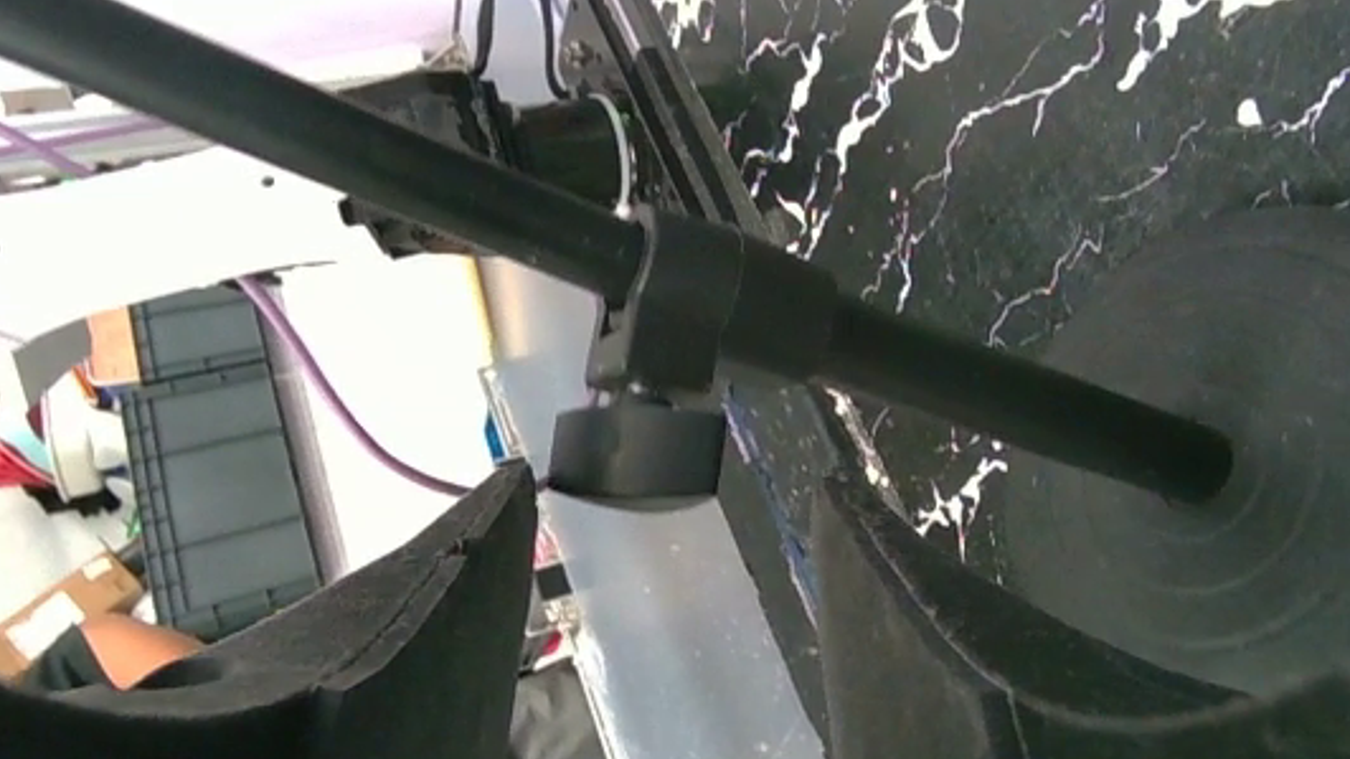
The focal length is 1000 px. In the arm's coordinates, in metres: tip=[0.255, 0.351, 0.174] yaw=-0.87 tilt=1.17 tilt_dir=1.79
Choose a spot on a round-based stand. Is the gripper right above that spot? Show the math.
Round-based stand: at (1320, 333)
Going straight down, the gripper lands at: (970, 413)
Offset right in the picture: about 0.016 m
Offset up in the picture: about 0.009 m
Picture right, in the arm's axes = (cos(yaw), sin(yaw)) = (cos(-0.87), sin(-0.87)) = (0.645, -0.764)
Picture up, in the arm's axes = (-sin(yaw), cos(yaw)) = (0.764, 0.645)
Move = offset right * picture right + offset up * picture up = 0.016 * (0.645, -0.764) + 0.009 * (0.764, 0.645) = (0.017, -0.006) m
New position = tip + move = (0.255, 0.351) + (0.017, -0.006) = (0.272, 0.345) m
Distance to move = sqrt(0.017^2 + (-0.006)^2) = 0.018 m
Lined up (within 0.02 m)? 0.018 < 0.02, so yes
